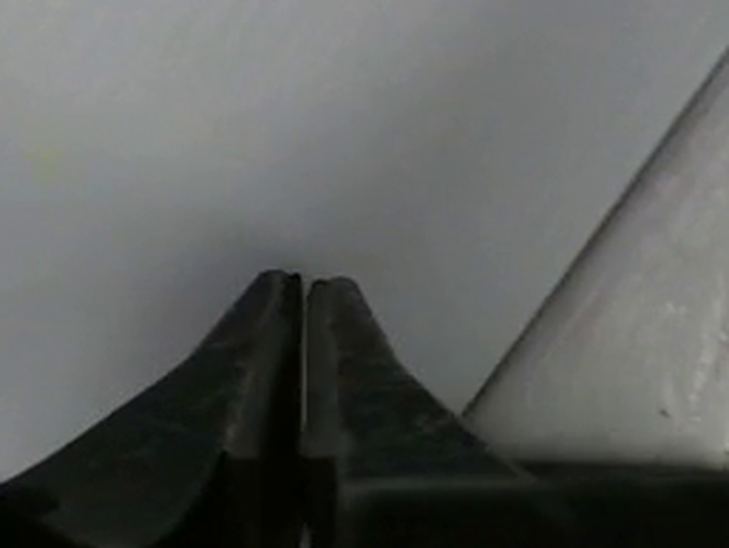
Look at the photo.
Nearer to camera: the spot at pixel <302, 185>, or the spot at pixel <381, 458>? Answer in a sentence.
Answer:
For the spot at pixel <302, 185> versus the spot at pixel <381, 458>, closer to the camera is the spot at pixel <381, 458>.
Is the camera more than 30 centimetres away from the spot at pixel <707, 58>? Answer yes or no.
Answer:
no
Is the spot at pixel <716, 398> more than 24 centimetres from where the picture was taken? Answer yes or no.
Answer:
no
